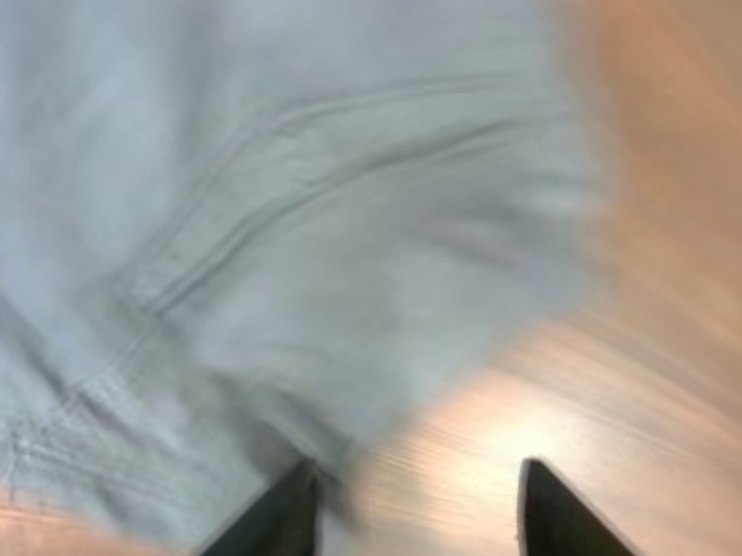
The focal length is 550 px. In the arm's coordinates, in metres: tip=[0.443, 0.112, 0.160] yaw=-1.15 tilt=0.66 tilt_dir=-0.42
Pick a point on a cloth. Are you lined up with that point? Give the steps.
Cloth: at (241, 185)
Spot straight below the gripper: (261, 376)
Gap right in the picture ≈ -0.012 m
Gap up in the picture ≈ 0.061 m
Picture right, in the arm's axes = (cos(yaw), sin(yaw)) = (cos(-1.15), sin(-1.15)) = (0.408, -0.913)
Picture up, in the arm's axes = (-sin(yaw), cos(yaw)) = (0.913, 0.408)
Move = gap right × picture right + gap up × picture up = -0.012 × (0.408, -0.913) + 0.061 × (0.913, 0.408) = (0.051, 0.036) m
New position = tip + move = (0.443, 0.112) + (0.051, 0.036) = (0.494, 0.148) m
Length of the move = √(0.051² + 0.036²) = 0.062 m
Lined up (within 0.02 m)? 0.062 ≥ 0.02, so no
